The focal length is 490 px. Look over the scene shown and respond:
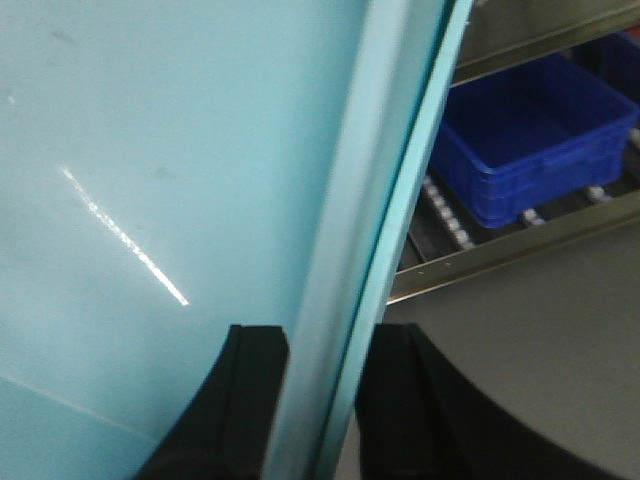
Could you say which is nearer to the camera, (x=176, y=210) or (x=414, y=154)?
(x=414, y=154)

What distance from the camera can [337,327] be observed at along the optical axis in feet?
0.32

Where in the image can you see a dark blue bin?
[530,131]

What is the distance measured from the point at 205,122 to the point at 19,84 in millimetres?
71

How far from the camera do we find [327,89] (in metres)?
0.17

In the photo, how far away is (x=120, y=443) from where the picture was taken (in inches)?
8.54

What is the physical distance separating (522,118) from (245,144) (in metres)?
0.94

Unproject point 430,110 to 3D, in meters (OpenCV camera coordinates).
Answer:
(0.023, -0.024, 0.105)

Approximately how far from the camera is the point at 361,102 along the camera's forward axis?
96 millimetres

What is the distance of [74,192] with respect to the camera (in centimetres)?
20.2

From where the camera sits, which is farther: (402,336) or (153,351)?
(153,351)

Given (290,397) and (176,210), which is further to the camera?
(176,210)

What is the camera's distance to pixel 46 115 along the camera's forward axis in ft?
0.63

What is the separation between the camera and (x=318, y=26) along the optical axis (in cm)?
17.0

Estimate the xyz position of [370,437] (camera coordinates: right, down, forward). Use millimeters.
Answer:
(8, 35, 81)

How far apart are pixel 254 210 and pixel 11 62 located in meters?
0.10

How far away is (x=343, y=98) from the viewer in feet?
0.55

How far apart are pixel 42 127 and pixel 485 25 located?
0.43m
